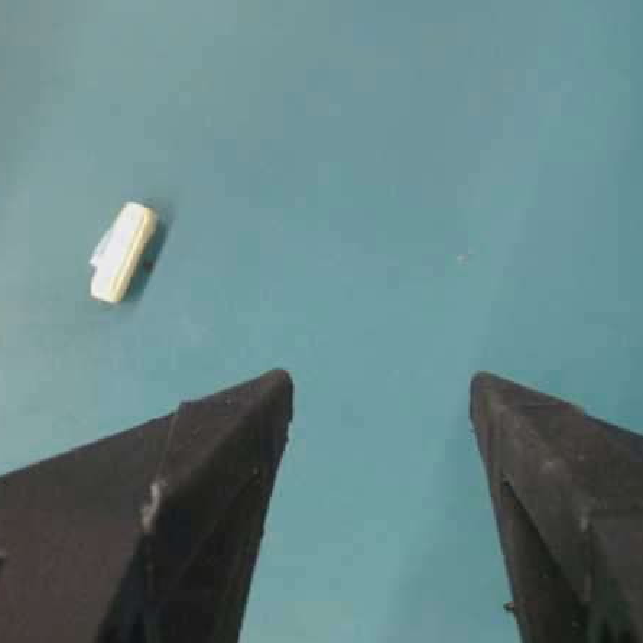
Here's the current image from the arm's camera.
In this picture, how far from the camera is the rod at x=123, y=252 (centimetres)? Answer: Approximately 21.9 cm.
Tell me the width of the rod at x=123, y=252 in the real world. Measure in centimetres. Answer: About 1.4 cm across.
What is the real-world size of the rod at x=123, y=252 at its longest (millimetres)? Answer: Probably 25 mm.
